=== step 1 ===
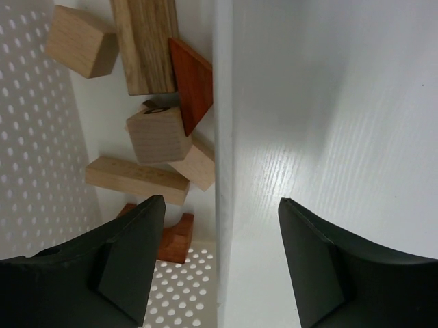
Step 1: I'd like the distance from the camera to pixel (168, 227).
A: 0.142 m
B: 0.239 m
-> B
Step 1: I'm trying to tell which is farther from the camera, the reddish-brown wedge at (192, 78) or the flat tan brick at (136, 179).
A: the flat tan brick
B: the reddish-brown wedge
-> A
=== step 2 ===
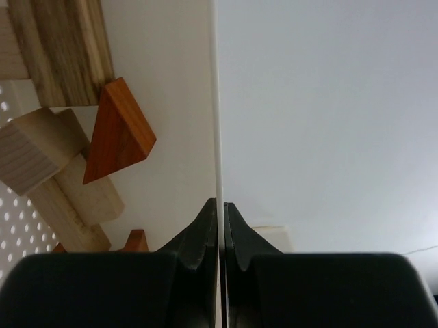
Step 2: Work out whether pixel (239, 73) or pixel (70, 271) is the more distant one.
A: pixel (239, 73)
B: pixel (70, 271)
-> A
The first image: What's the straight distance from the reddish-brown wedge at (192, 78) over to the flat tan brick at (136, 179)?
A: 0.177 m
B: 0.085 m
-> B
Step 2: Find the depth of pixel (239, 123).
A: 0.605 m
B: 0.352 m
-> A
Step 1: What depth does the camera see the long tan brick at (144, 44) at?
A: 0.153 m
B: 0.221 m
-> A
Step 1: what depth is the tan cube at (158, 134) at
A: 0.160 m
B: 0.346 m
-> A
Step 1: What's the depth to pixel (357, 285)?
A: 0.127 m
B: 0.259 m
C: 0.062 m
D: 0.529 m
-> C
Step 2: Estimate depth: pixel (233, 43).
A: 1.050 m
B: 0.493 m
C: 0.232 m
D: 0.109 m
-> B
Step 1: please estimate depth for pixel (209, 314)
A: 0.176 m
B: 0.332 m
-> A
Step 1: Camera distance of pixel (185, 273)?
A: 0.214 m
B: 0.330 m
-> A
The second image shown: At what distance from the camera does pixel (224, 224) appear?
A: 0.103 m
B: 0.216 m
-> A
